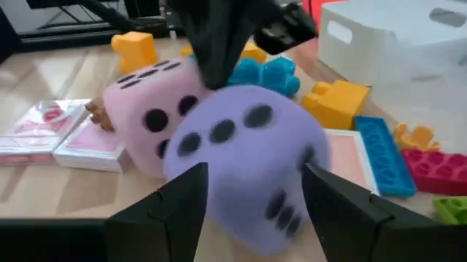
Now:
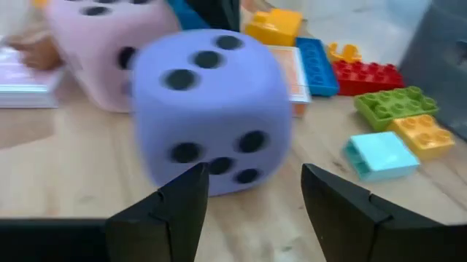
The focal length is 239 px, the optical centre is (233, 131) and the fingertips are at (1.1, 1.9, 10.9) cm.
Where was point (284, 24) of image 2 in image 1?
[347, 100]
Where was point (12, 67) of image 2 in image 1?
[89, 133]
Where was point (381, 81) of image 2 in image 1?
out of view
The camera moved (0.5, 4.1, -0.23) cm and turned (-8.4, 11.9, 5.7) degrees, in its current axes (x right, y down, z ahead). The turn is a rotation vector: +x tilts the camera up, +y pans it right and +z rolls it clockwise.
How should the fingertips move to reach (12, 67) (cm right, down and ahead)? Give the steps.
Same point in image 1: (89, 133)
Lens distortion: small
With the camera's turn undone = (89, 133) rotated by (8.4, -11.9, -5.7) degrees = (9, 115)
Parallax in y = 115 - 67 = 48 px
Pixels from centre = 115 - 131 = -16 px
Depth = (focal length * move down - pixels from centre * move ahead) / parallax = (239 * 4.1 - (-16) * (-0.23)) / 48 = (979.9 - 3.68) / 48 = 976.22 / 48 = 20.3 cm
Right of the camera ≈ -19.1 cm
Down from the camera ≈ -5.6 cm
Offset = (right, down, depth) - fingertips = (-19.1, -5.6, 20.3) - (1.1, 1.9, 10.9) = (-20.2, -7.5, 9.4) cm
Would closing now pinch that exact spot? no
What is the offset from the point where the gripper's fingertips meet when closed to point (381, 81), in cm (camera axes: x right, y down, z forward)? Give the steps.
Same point in image 1: out of view, so can't triangulate
Depth ≈ 22.7 cm
Right of the camera ≈ 14.2 cm
Down from the camera ≈ -4.9 cm
Offset = (right, down, depth) - fingertips = (14.2, -4.9, 22.7) - (1.1, 1.9, 10.9) = (13.1, -6.8, 11.8) cm
Would closing now pinch that exact spot? no
